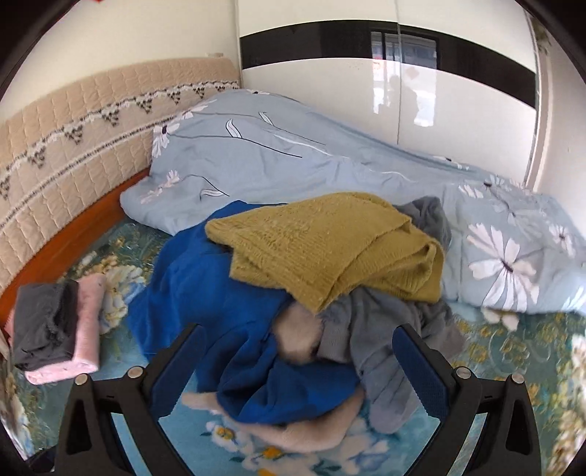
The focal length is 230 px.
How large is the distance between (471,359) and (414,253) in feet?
0.643

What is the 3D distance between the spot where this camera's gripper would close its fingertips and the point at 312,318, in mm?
108

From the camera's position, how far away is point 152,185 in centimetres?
64.5

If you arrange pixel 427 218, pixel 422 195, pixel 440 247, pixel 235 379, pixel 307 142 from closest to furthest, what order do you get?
pixel 235 379 < pixel 440 247 < pixel 427 218 < pixel 422 195 < pixel 307 142

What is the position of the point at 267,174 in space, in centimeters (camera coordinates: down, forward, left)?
(-22.0, 57.0, 7.8)

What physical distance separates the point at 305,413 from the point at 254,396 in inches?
1.99

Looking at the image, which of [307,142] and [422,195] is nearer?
[422,195]

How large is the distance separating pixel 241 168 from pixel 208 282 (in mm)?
423

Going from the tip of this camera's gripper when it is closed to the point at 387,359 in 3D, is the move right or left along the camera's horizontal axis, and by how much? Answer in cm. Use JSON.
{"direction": "right", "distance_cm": 8.6}

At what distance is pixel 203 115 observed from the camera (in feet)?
1.926

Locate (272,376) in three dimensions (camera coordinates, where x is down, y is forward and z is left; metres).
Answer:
(0.103, 0.174, 0.021)

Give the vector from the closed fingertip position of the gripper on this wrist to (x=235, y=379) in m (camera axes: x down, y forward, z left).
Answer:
(0.075, 0.048, 0.057)

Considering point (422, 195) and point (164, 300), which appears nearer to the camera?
point (164, 300)

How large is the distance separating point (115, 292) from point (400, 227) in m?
0.589

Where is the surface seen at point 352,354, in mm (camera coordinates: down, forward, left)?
(99, 208, -56)

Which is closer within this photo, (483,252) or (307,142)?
(483,252)

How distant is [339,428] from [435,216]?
1.205ft

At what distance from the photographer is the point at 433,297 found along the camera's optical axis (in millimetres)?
294

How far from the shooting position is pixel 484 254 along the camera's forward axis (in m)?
0.312

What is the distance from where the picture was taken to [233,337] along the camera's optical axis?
0.207m

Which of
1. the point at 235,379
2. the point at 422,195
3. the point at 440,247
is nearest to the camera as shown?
the point at 235,379

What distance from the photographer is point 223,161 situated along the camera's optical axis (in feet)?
1.842

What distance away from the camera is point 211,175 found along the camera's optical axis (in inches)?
22.04

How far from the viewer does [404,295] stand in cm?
28.0

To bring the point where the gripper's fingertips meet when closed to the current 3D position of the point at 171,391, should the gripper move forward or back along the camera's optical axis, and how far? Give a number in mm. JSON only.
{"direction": "back", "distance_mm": 62}

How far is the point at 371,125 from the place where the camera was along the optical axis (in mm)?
1126

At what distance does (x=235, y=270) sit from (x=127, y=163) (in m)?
0.747
